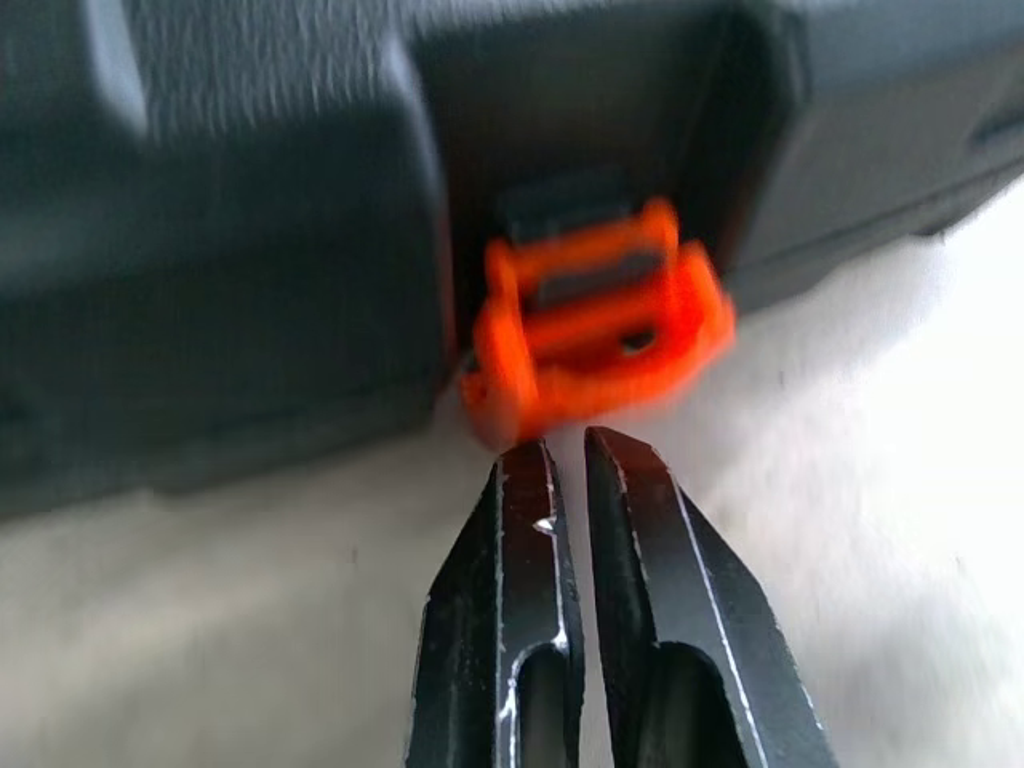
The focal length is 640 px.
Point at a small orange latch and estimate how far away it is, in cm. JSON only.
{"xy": [596, 328], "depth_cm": 8.0}
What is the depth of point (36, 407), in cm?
6.1
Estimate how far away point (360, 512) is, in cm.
10.4
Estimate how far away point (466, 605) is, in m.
0.063
